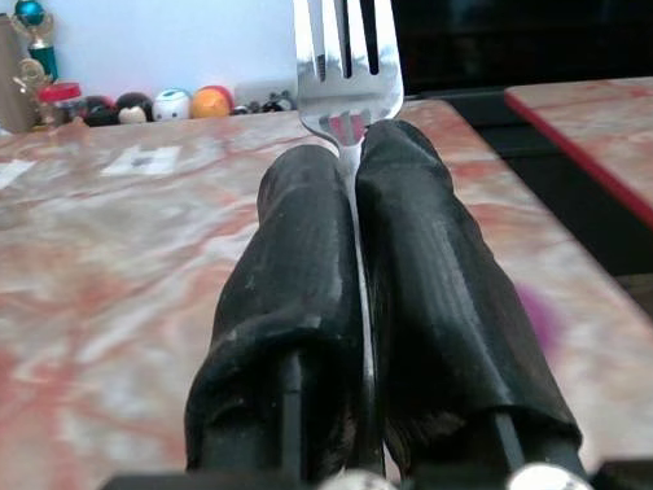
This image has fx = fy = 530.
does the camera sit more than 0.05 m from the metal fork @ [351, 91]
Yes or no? Yes.
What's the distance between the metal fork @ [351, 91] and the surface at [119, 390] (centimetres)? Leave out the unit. 26.4
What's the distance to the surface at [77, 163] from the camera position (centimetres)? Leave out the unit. 68.3
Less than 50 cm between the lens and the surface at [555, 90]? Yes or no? No.
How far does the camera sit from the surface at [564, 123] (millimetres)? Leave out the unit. 708
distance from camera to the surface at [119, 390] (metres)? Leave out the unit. 0.313
